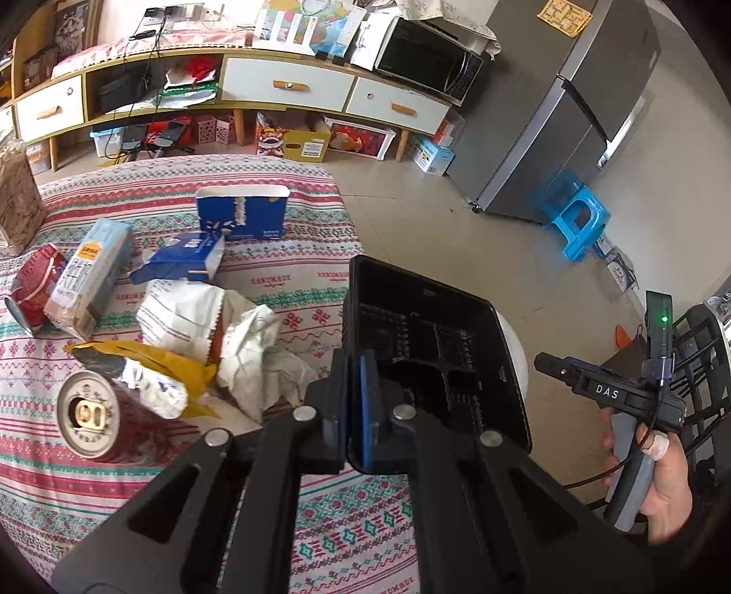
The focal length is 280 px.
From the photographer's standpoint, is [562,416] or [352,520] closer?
[352,520]

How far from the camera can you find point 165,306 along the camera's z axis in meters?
0.179

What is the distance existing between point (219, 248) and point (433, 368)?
0.187m

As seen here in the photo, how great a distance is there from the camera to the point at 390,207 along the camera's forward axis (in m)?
1.008

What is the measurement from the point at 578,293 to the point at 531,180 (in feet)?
2.402

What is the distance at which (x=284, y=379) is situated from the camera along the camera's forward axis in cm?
18.7

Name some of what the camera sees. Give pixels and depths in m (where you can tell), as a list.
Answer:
- grey fridge (570, 105)
- red can (91, 420)
- white bin (516, 352)
- pale carton (89, 274)
- black plastic food tray (438, 347)
- TV cabinet (283, 87): 0.783 m

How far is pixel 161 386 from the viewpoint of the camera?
11.1cm

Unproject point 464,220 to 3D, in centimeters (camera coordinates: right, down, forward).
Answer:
(49.7, -30.2, 116.6)

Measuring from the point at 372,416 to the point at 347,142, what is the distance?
1249mm

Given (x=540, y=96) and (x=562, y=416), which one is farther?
(x=540, y=96)

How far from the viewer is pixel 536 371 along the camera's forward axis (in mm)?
784

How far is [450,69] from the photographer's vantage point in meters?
0.839

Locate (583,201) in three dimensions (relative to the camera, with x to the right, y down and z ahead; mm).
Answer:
(1540, -573, 1342)

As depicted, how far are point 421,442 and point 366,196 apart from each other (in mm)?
1015

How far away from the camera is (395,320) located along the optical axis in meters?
0.177

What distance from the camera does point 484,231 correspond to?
1179 millimetres

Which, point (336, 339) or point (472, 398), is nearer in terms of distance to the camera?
point (472, 398)
